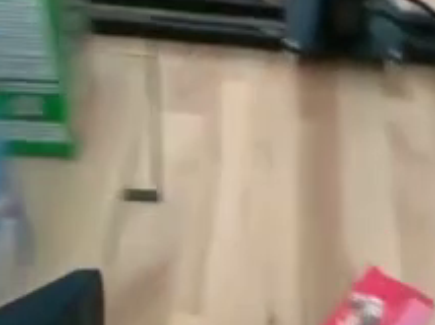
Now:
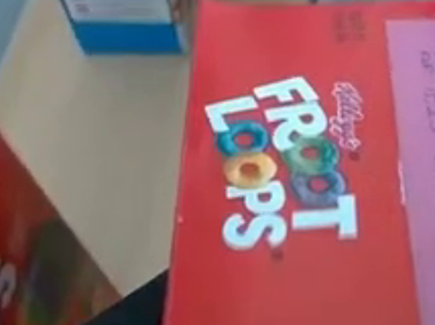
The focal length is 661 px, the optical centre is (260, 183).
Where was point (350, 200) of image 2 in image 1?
out of view
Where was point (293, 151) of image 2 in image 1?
out of view
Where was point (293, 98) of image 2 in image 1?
out of view
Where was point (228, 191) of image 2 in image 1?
out of view
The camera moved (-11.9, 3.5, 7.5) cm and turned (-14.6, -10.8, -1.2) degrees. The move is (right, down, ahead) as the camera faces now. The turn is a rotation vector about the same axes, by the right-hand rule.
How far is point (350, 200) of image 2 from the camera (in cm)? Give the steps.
In image 1: out of view, so can't triangulate
Depth ≈ 8.4 cm
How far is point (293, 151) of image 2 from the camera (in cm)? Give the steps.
In image 1: out of view, so can't triangulate
Depth ≈ 8.8 cm
